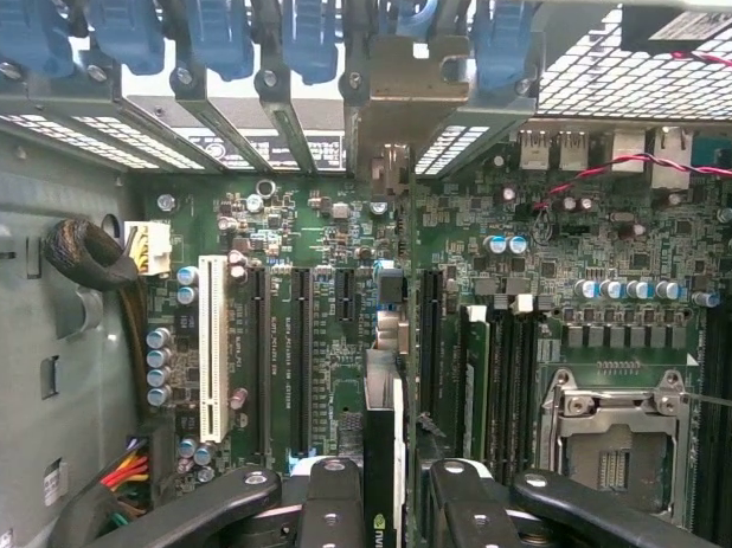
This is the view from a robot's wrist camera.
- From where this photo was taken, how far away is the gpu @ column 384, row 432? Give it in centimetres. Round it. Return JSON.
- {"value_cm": 12}
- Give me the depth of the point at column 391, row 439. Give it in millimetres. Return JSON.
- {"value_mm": 118}
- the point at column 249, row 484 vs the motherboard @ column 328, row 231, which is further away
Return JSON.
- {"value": "motherboard @ column 328, row 231"}
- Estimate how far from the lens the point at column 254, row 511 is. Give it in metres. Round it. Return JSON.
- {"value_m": 0.09}
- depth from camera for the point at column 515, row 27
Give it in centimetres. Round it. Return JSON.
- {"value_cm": 10}
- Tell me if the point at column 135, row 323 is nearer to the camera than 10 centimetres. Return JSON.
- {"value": false}
